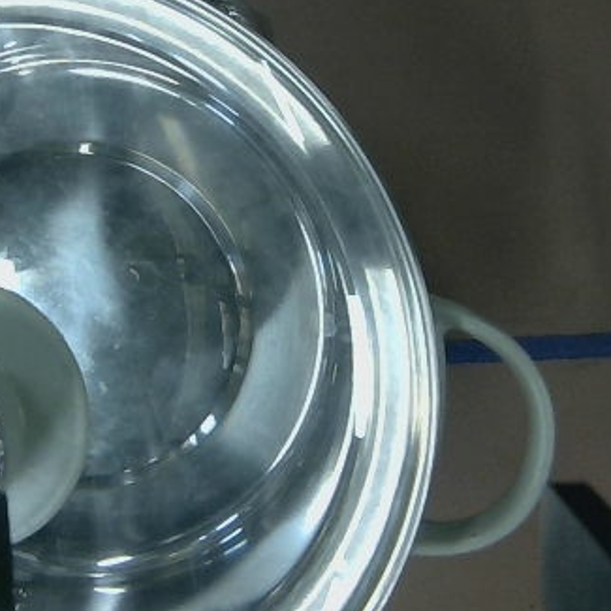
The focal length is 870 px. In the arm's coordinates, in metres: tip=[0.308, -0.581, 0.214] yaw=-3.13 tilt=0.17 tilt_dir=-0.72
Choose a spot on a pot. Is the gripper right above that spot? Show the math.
Pot: at (4, 219)
Where the gripper would land: (290, 364)
Gap right in the image ~ -0.107 m
Gap up in the image ~ 0.050 m
Image right, in the arm's axes = (cos(yaw), sin(yaw)) = (cos(-3.13), sin(-3.13)) = (-1.000, -0.012)
Image up, in the arm's axes = (-sin(yaw), cos(yaw)) = (0.012, -1.000)
Move = gap right * image right + gap up * image up = -0.107 * (-1.000, -0.012) + 0.050 * (0.012, -1.000) = (0.108, -0.049) m
New position = tip + move = (0.308, -0.581) + (0.108, -0.049) = (0.416, -0.630) m
Distance to move = sqrt(0.108**2 + (-0.049)**2) = 0.119 m
Lined up (within 0.02 m)? 0.119 >= 0.02, so no
